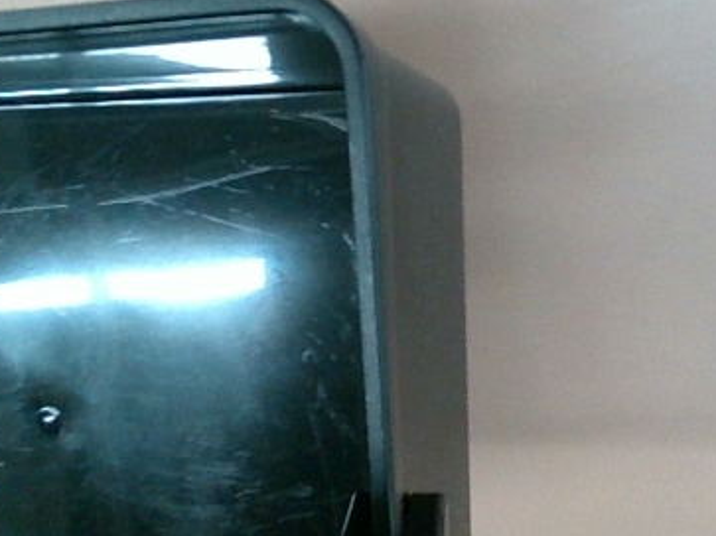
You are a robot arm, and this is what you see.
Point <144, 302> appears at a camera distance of 0.26m.
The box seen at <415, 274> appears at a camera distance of 0.16m.
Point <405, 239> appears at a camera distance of 0.15m.
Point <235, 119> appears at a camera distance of 0.23m.
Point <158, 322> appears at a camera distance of 0.26m.
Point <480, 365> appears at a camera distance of 0.43m.
